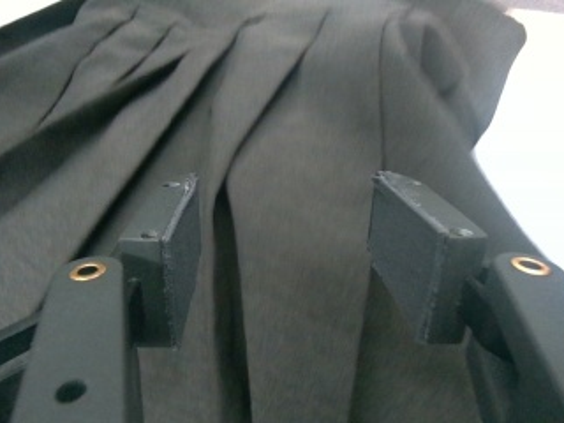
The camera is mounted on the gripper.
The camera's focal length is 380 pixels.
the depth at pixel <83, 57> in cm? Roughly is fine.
About 31 cm.

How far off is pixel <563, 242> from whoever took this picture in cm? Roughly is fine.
About 20 cm.

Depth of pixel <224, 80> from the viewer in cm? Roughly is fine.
About 27 cm.

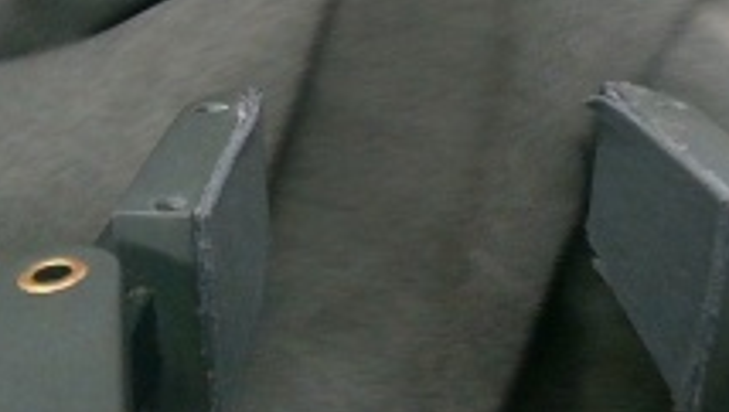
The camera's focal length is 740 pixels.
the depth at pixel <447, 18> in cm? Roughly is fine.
About 16 cm.

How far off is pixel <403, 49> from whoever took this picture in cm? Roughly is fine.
About 16 cm.

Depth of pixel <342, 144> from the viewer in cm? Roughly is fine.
About 16 cm.

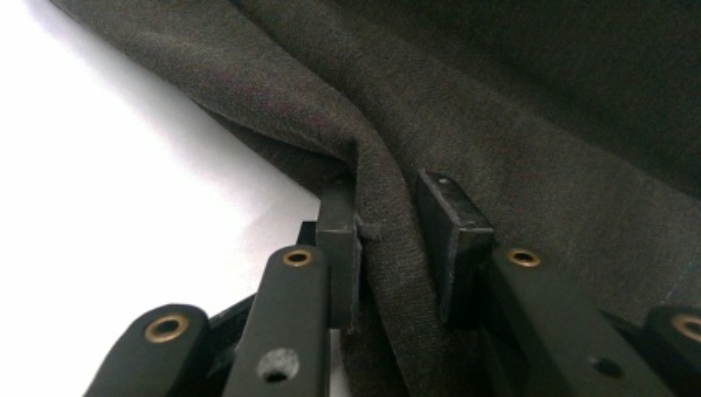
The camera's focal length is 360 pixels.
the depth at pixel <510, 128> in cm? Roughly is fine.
About 11 cm.

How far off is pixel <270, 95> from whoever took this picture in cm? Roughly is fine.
About 10 cm.

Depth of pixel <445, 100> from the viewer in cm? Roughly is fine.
About 11 cm.

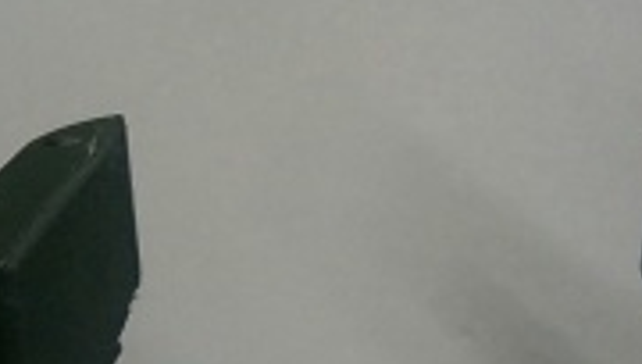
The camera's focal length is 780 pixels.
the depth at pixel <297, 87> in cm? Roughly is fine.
About 20 cm.

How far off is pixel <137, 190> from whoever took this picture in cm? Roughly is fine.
About 20 cm.

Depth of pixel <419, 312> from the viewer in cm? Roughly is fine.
About 16 cm.

